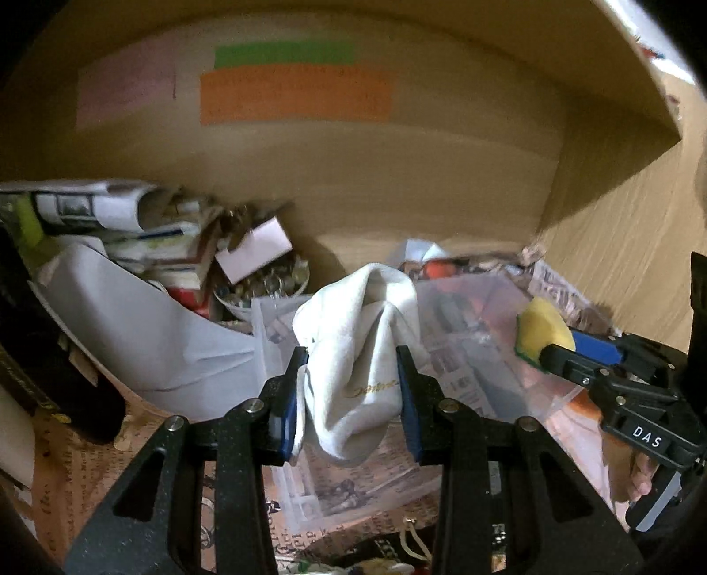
What is the depth value of the spot at column 356, row 471, in centimetres? Leave out the unit. 16.7
What is the depth value of the spot at column 331, row 239, in centimetres? Leave out the unit. 34.1
Find a white cloth pouch and give the pixel. column 358, row 354
